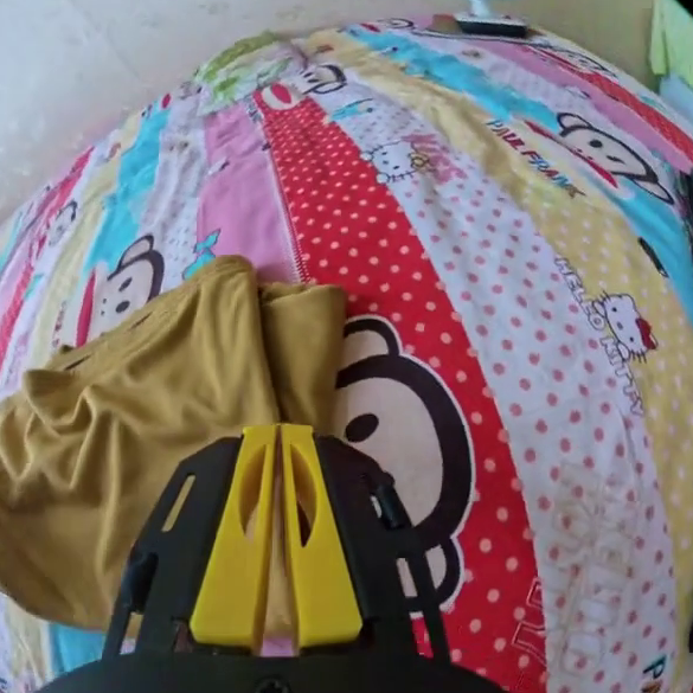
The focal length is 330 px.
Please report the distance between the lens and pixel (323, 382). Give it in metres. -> 0.21 m.
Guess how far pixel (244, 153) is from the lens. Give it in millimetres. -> 428 mm.
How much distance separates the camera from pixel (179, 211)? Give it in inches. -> 15 in.
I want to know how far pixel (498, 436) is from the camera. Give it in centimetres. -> 18 cm.
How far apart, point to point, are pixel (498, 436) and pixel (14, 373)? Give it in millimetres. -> 591 mm.
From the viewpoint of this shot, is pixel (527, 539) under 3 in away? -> No.
